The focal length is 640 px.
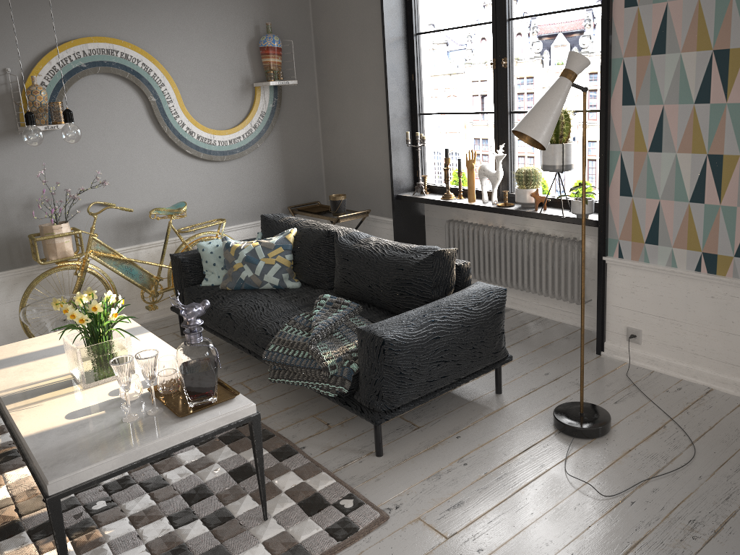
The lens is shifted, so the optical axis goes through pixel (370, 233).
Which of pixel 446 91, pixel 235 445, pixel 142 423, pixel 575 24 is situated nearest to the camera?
pixel 142 423

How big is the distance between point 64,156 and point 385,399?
2.91 metres

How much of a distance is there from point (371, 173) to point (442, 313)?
238 cm

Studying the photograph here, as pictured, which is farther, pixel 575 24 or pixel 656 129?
pixel 575 24

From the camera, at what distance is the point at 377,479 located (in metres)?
2.69

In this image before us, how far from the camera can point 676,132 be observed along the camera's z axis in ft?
10.5

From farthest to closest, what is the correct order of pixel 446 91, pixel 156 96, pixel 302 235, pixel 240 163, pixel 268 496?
pixel 446 91, pixel 240 163, pixel 156 96, pixel 302 235, pixel 268 496

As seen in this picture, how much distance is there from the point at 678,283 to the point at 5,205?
4.08 metres

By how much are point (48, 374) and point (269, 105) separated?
10.0 ft

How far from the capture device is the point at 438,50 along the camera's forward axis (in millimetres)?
46147

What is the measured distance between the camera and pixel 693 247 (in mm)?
3245

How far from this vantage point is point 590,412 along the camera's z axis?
3.01 meters

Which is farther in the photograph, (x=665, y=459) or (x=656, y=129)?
(x=656, y=129)

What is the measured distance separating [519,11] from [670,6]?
4003cm

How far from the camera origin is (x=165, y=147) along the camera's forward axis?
476 centimetres

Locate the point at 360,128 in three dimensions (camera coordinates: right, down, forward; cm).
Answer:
(-8, -85, 517)

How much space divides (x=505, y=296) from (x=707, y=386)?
116 cm

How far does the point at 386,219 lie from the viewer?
5079 millimetres

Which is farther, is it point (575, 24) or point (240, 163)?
point (575, 24)

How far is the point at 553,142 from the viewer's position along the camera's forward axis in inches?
148

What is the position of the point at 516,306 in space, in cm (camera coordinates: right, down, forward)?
(105, 52, 459)

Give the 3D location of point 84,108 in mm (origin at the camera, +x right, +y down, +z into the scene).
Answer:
(-1955, -855, 4374)

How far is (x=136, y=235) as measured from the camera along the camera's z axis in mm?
4715
